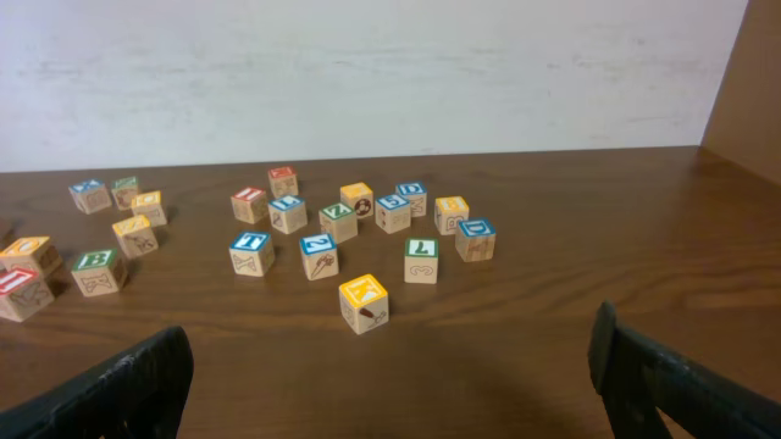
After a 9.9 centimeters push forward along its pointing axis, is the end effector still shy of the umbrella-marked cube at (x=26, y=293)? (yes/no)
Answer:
Yes
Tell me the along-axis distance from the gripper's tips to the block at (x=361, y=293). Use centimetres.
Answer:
18.4 centimeters
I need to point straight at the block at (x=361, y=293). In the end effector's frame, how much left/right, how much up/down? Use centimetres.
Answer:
Left by 2.1 centimeters, then down by 11.0 centimeters
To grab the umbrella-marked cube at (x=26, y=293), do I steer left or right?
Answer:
Left
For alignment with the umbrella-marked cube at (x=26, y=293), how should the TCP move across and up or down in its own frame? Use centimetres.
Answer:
Left by 30.4 centimeters, then down by 12.3 centimeters
